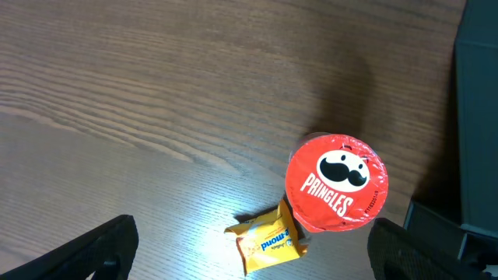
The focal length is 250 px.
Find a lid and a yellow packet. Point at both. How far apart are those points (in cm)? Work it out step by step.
Lid: at (336, 177), depth ≈ 18.1 cm
Yellow packet: at (268, 246), depth ≈ 26.2 cm
Difference across the image ≈ 9.3 cm
Depth difference = 26.2 - 18.1 = 8.1 cm
Distance = √(difference across the image² + depth difference²) = √(9.3² + 8.1²) = 12.3 cm
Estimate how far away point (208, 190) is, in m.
0.300
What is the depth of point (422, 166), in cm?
25.9
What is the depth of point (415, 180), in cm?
26.0
